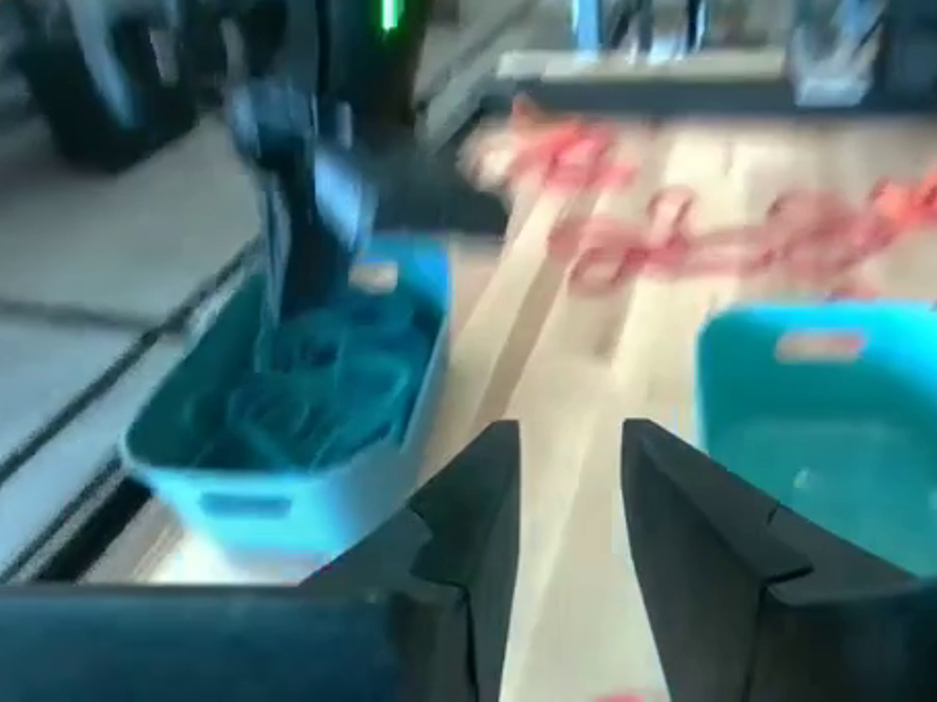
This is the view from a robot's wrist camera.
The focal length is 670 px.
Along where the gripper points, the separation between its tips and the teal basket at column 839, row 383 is 6.4 inches.
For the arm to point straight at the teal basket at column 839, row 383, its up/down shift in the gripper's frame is 2.4 inches down.
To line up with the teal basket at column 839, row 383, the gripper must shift right.
